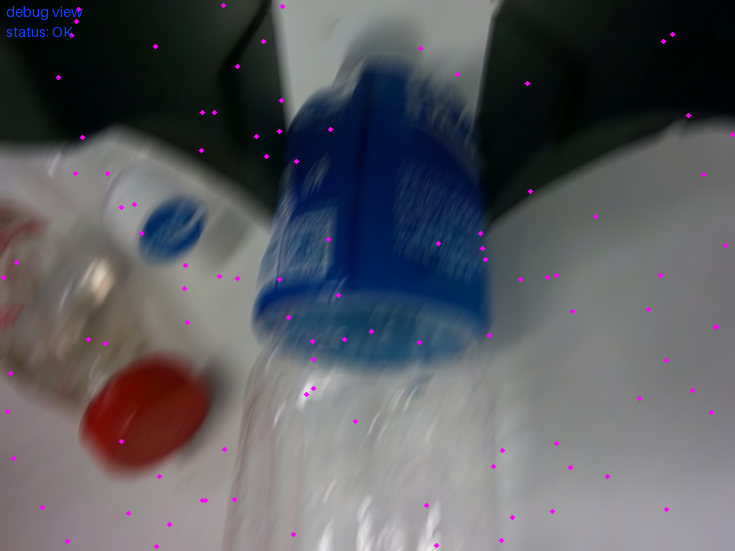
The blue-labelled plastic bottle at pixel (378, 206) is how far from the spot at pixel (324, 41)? 5.5 in.
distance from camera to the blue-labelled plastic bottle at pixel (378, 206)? 3.8 in.
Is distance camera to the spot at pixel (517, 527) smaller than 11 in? Yes.
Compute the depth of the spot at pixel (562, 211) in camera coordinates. 5.6 in.
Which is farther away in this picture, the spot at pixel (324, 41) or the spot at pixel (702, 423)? The spot at pixel (324, 41).
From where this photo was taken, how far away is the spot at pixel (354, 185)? 3.9 in.
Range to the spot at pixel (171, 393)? 6.0 in.
